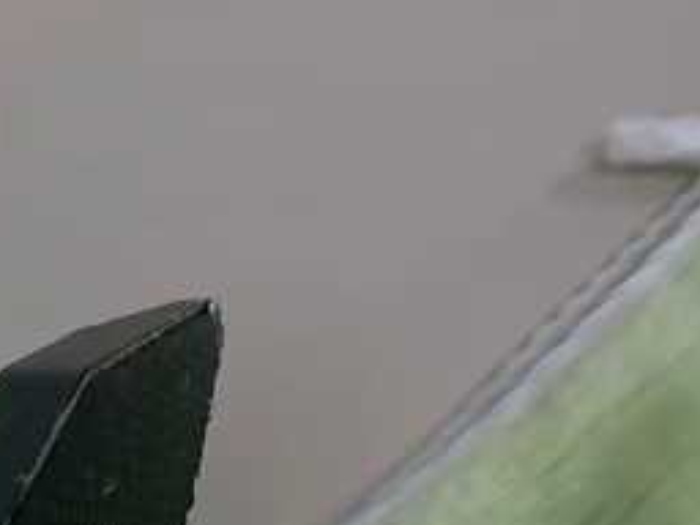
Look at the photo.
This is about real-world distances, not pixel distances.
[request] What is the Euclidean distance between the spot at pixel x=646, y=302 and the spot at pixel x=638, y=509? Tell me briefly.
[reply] About 3.8 cm apart.
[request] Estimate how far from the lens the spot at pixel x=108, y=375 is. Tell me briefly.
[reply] About 8.0 cm from the camera.
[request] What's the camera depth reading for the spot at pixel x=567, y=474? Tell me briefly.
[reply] Approximately 15.7 cm.
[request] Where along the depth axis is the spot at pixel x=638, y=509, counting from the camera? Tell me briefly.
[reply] Somewhere near 15.4 cm.
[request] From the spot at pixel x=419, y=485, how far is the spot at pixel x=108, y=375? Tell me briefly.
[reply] Looks like 9.2 cm.
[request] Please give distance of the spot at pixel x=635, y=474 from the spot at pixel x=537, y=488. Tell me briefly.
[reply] Just about 1.5 cm.
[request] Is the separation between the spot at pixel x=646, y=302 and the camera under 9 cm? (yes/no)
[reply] No.
